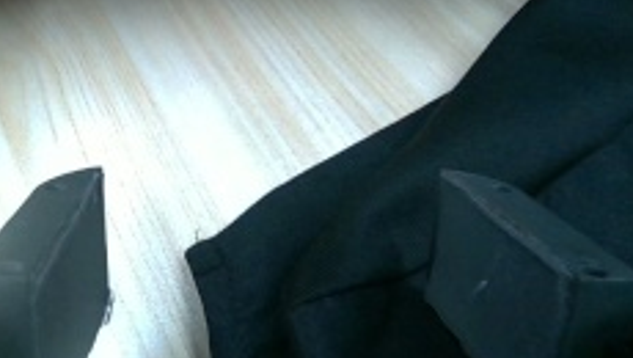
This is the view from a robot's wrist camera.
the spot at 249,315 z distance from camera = 12.0 cm
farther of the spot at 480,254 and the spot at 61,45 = The spot at 61,45
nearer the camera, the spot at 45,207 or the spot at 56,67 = The spot at 45,207
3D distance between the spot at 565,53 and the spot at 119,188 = 10.5 cm
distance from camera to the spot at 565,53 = 14.0 cm
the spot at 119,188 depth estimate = 13.9 cm
